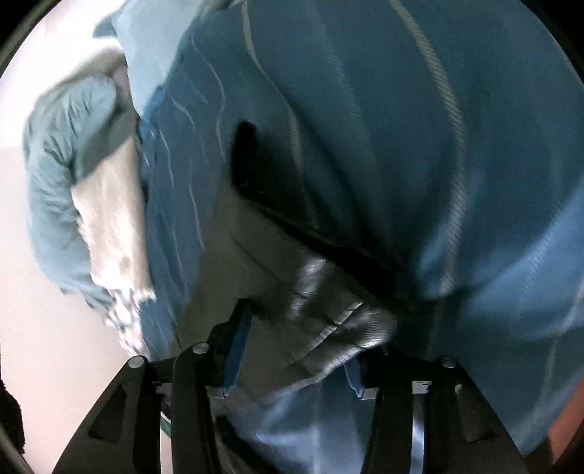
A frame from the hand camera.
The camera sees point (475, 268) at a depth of 68 mm.
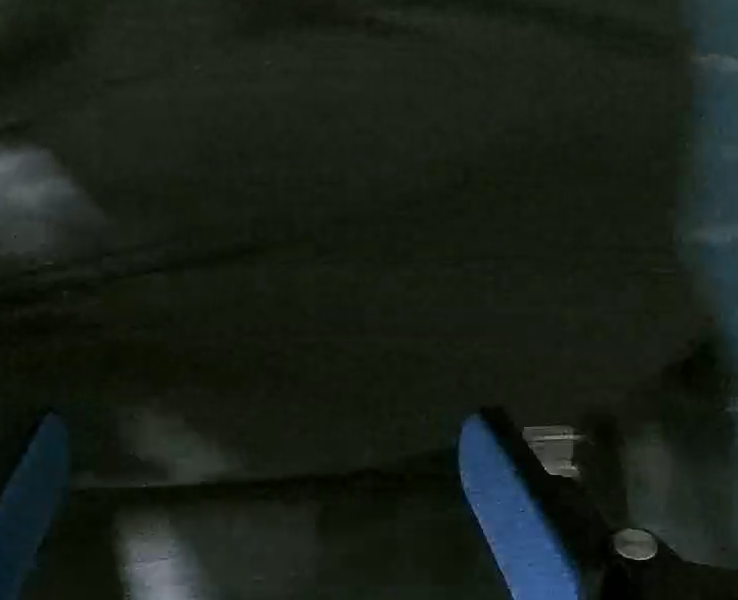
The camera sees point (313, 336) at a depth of 148 mm.
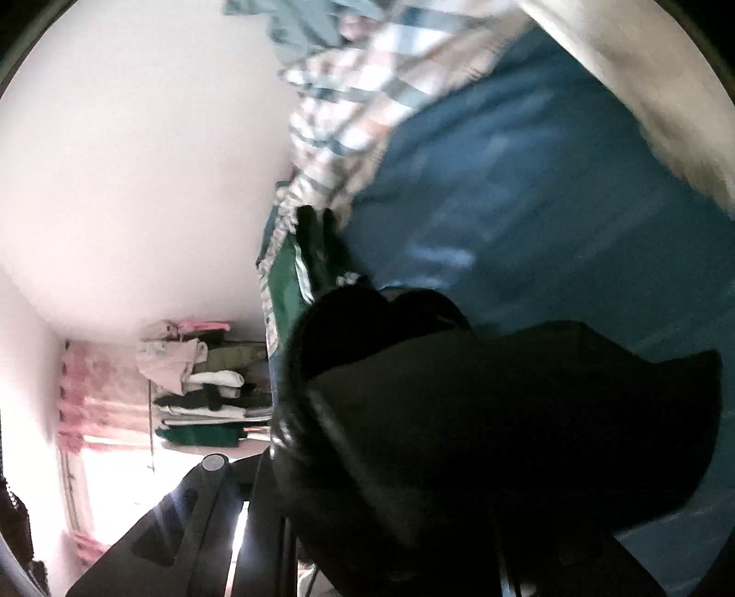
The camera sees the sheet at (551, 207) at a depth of 151 mm.
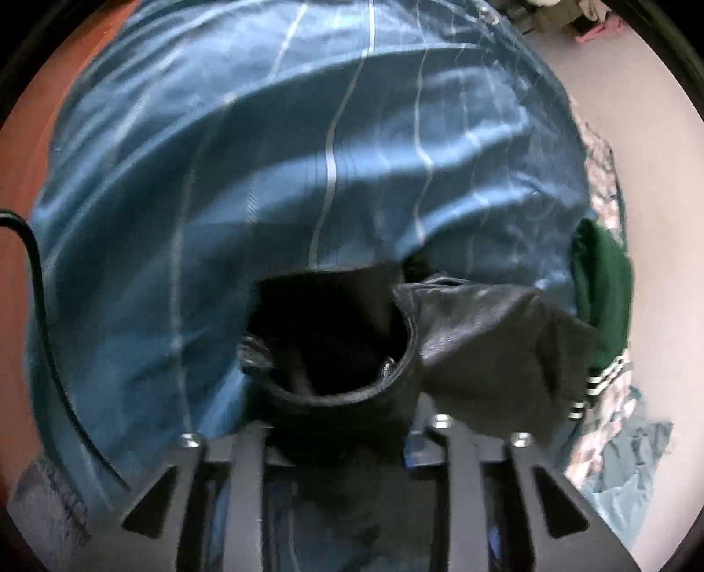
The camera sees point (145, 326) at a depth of 91 mm.
